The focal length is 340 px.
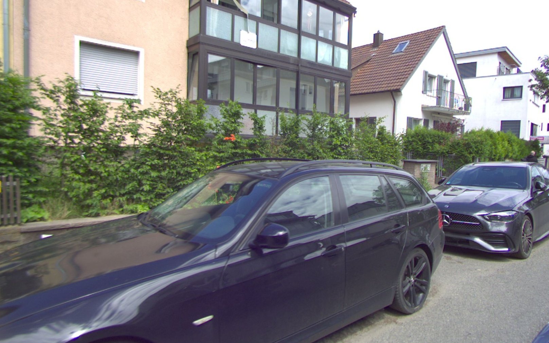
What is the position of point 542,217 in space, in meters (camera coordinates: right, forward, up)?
(4.45, 5.43, -0.73)

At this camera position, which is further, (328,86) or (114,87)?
(328,86)

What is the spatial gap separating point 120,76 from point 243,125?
459 centimetres

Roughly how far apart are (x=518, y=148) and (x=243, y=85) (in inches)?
518

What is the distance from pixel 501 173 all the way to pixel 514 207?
320 cm

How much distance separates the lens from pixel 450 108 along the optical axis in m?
19.2

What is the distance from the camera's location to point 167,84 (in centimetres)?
999

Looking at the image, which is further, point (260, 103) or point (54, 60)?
point (260, 103)

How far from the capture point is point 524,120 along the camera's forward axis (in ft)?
86.7

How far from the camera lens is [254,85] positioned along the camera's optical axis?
10908 millimetres

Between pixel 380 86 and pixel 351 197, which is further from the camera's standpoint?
pixel 380 86

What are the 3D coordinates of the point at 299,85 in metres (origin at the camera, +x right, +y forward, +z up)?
(0.90, 11.84, 2.94)

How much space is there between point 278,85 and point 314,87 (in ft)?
6.42

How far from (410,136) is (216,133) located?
11.7 m

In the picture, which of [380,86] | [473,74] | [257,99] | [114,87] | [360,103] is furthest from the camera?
[473,74]

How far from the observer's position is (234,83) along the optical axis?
10327 millimetres

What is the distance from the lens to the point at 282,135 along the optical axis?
7.76m

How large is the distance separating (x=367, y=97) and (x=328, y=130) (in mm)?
12831

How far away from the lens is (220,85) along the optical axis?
480 inches

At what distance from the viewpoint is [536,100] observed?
28.1m

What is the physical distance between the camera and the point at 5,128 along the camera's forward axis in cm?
480

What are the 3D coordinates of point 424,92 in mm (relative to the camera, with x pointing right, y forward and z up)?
(8955, 19514, 4561)

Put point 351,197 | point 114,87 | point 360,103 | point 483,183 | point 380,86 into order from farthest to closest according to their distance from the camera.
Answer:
point 360,103 → point 380,86 → point 114,87 → point 483,183 → point 351,197
